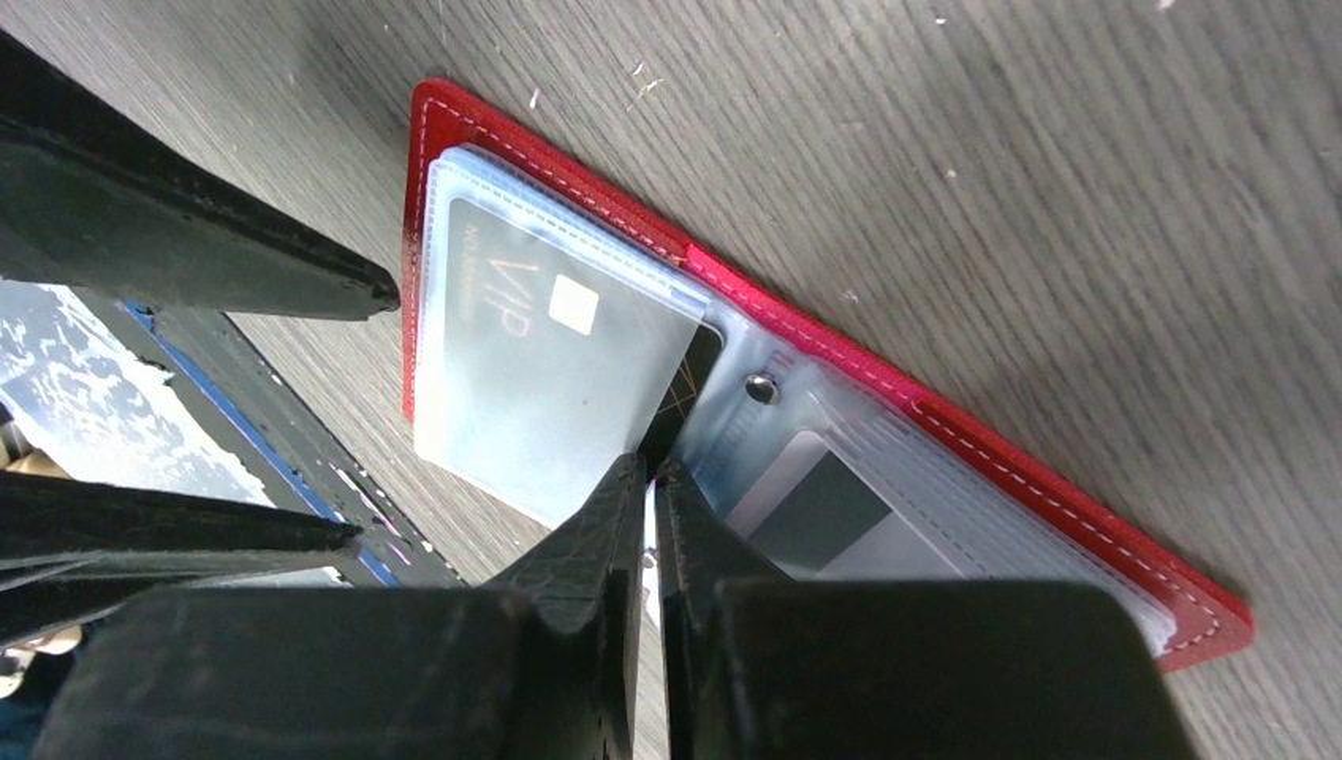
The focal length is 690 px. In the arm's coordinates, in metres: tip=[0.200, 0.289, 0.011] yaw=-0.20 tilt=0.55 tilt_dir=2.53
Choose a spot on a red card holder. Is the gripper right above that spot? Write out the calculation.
Red card holder: pixel (454, 119)
Spot straight below the gripper: (658, 459)
Offset right in the image ≈ -0.040 m
Offset up in the image ≈ 0.070 m
Image right, in the arm's axes = (cos(yaw), sin(yaw)) = (cos(-0.20), sin(-0.20)) = (0.980, -0.199)
Image up, in the arm's axes = (-sin(yaw), cos(yaw)) = (0.199, 0.980)
Move = offset right × image right + offset up × image up = -0.040 × (0.980, -0.199) + 0.070 × (0.199, 0.980) = (-0.025, 0.077) m
New position = tip + move = (0.200, 0.289) + (-0.025, 0.077) = (0.175, 0.366) m
Distance to move = √((-0.025)² + 0.077²) = 0.081 m
Lined up (within 0.02 m)? 0.081 ≥ 0.02, so no
